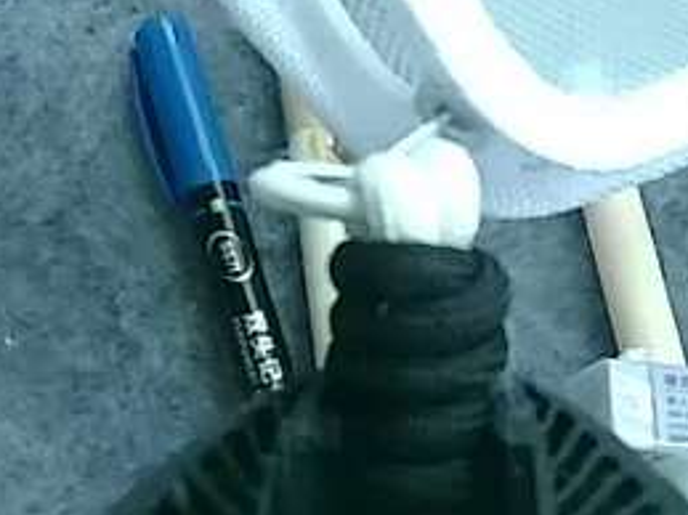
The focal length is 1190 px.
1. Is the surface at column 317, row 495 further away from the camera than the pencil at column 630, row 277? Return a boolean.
False
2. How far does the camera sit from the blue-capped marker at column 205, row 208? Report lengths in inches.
Somewhere near 9.4 in.
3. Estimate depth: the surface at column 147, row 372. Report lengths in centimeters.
The camera is 23.9 cm from the surface at column 147, row 372.
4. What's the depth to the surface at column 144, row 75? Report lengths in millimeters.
251 mm.
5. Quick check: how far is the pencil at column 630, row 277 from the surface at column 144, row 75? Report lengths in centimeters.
They're about 10.7 cm apart.
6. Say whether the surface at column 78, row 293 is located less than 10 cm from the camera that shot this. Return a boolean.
False
